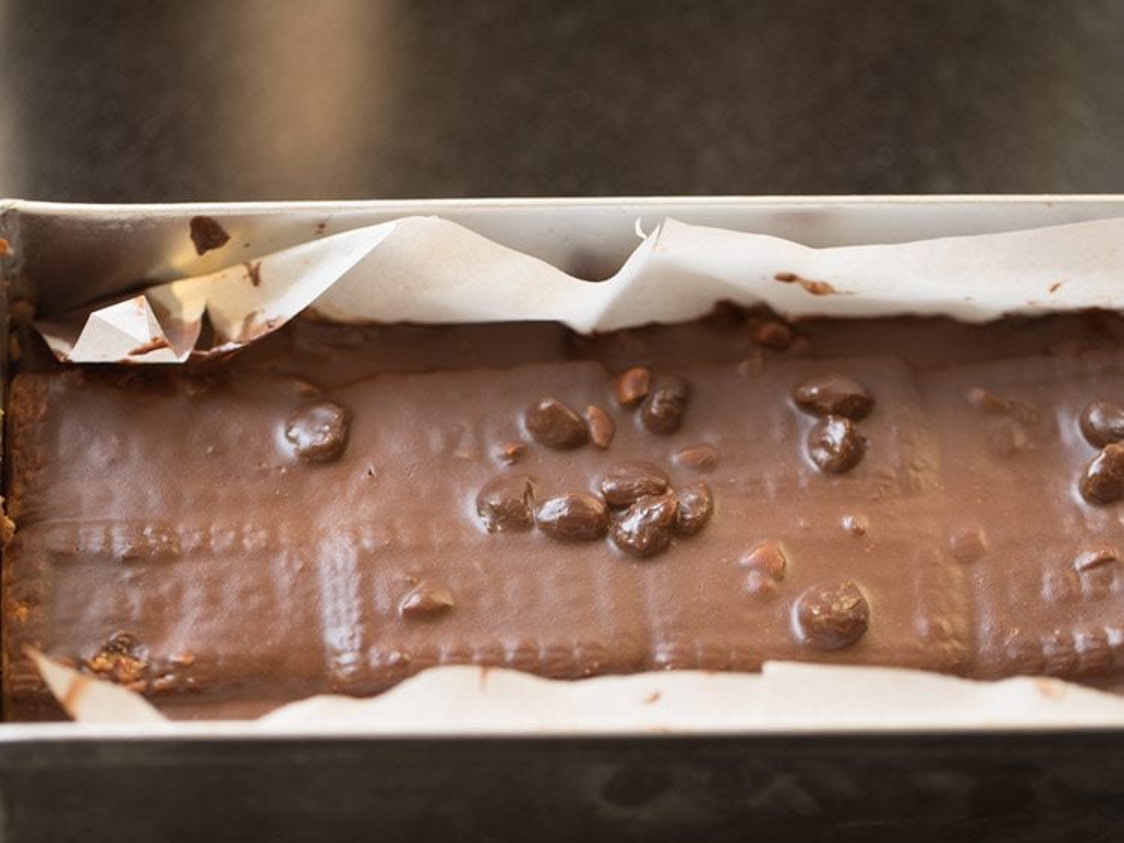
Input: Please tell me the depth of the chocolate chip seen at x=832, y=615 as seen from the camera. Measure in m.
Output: About 0.433 m.
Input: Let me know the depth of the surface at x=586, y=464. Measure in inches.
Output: About 17.8 in.
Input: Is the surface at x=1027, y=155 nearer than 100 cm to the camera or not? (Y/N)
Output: Y.
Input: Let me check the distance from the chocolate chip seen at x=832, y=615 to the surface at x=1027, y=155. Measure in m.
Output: About 0.159 m.
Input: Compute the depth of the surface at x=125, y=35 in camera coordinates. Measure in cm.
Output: About 53.7 cm.
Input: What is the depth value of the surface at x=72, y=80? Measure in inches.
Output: About 20.8 in.
